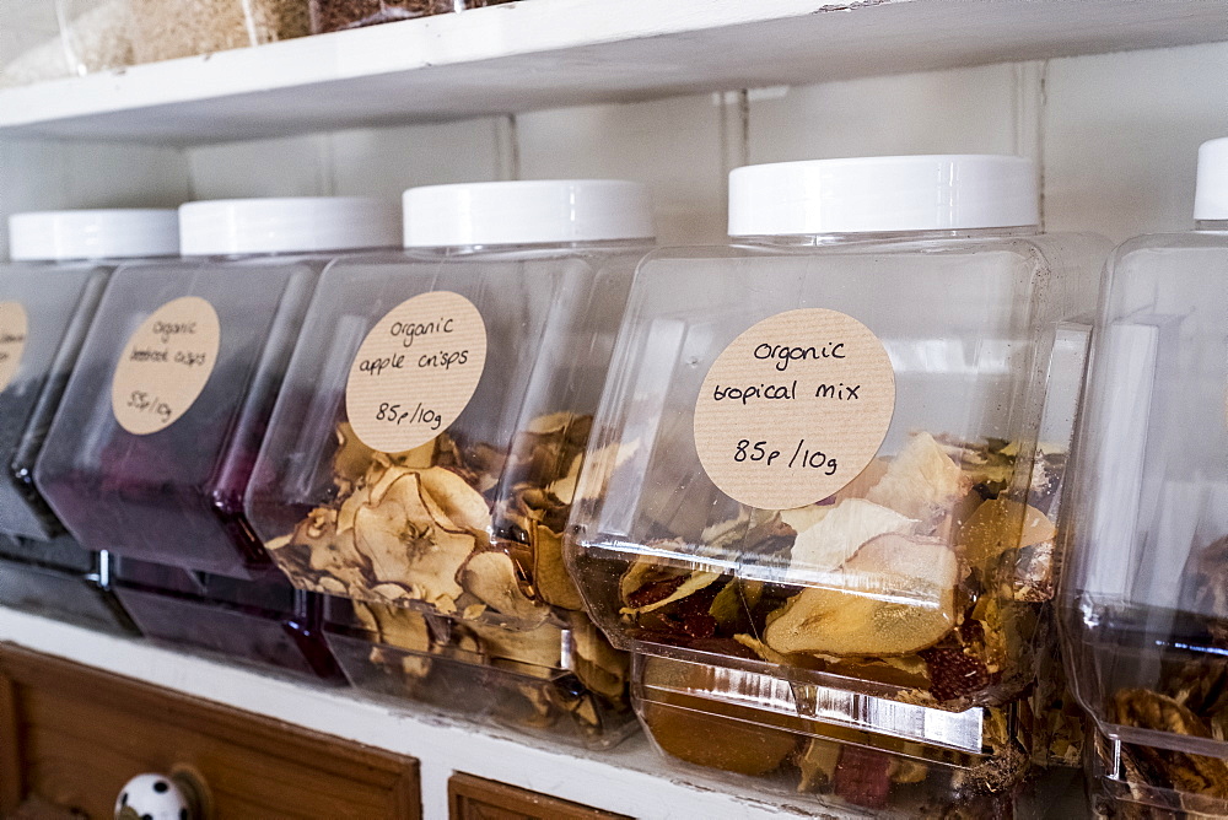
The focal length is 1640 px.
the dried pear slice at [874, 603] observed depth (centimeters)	53.0
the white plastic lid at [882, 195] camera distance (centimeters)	58.4
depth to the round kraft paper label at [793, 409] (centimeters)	56.8
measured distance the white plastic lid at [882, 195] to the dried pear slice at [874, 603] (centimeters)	14.9
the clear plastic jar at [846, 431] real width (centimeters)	16.7
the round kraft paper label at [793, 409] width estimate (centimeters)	7.5
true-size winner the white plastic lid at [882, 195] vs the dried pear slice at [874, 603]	white plastic lid
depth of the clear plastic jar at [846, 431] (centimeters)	55.6
